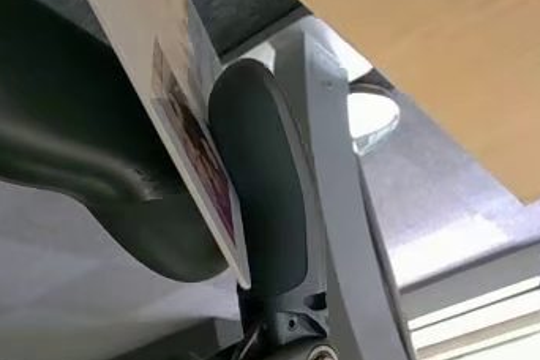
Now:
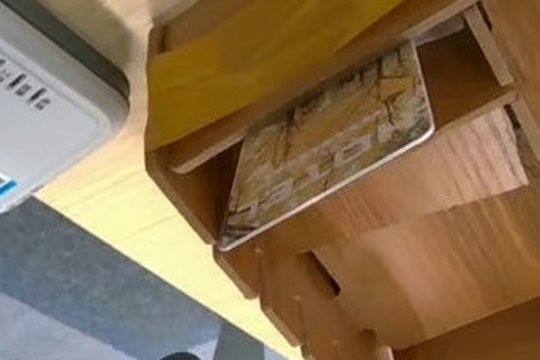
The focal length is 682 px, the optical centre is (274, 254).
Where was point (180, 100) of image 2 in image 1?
out of view
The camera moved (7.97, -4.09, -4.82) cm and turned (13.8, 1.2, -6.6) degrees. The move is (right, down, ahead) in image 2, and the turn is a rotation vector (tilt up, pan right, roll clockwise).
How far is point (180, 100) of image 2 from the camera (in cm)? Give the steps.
Same point in image 1: out of view, so can't triangulate
Estimated depth ~ 20.2 cm
